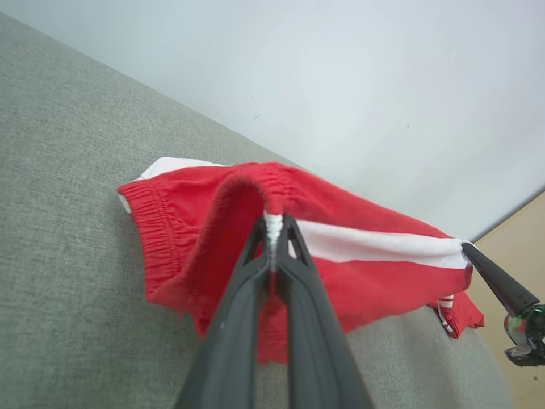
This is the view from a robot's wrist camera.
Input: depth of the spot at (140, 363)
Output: approx. 13.3 cm
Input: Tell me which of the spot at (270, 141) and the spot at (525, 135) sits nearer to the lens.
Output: the spot at (270, 141)
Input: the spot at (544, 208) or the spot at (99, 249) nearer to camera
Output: the spot at (99, 249)
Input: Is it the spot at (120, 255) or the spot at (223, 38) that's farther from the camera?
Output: the spot at (223, 38)
